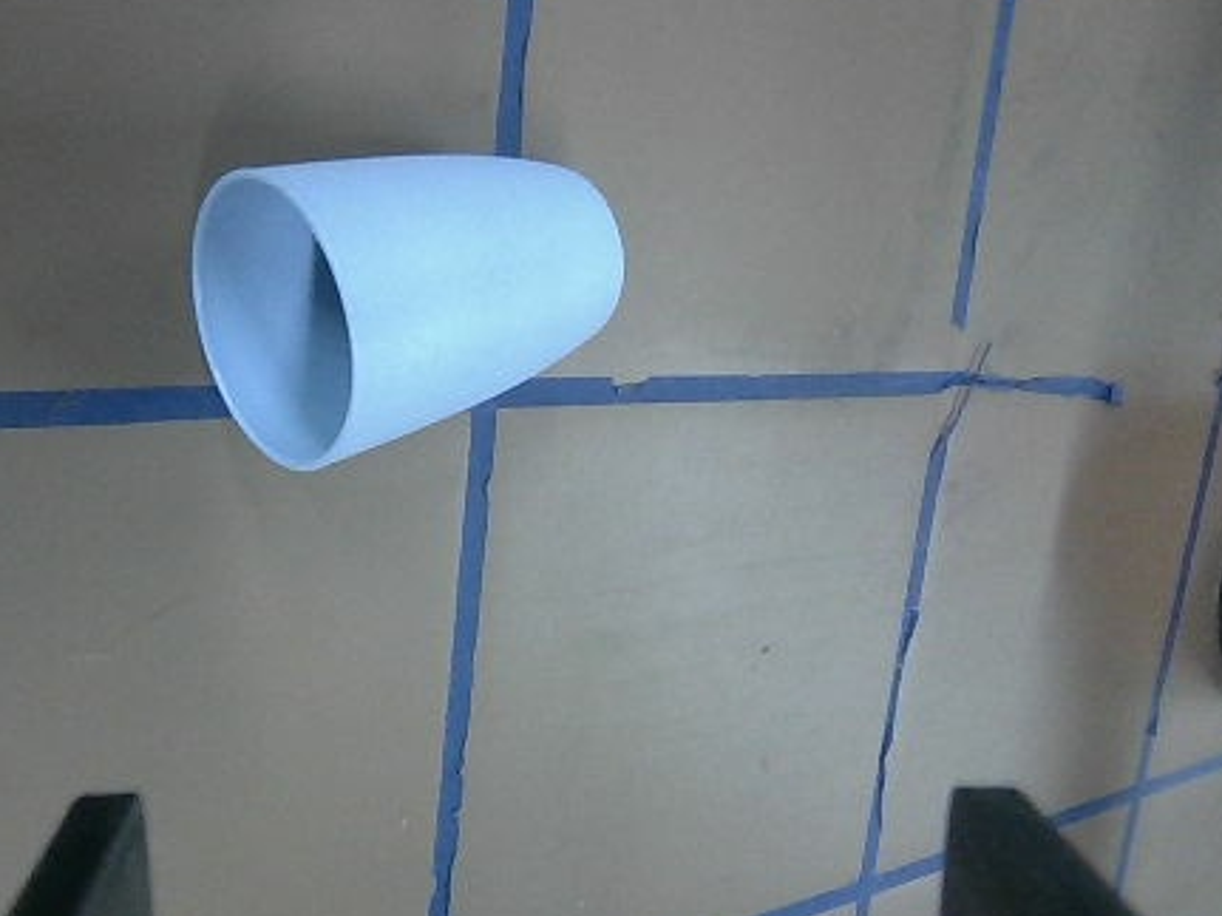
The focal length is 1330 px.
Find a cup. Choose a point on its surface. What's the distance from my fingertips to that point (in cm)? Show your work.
Where the fingertips would meet: pixel (544, 818), depth ≈ 15.9 cm
Cup: pixel (378, 296), depth ≈ 31.6 cm
Ahead = object depth - fingertip depth = 31.6 - 15.9 = 15.7 cm
Right of the fingertips ≈ -2.8 cm
Down from the fingertips ≈ -8.6 cm
Straight-line distance = √(ahead² + right² + down²) = √(15.7² + (-2.8)² + (-8.6)²) = 18.1 cm
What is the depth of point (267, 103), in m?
0.371
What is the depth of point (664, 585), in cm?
50.0
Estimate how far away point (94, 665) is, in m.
0.379
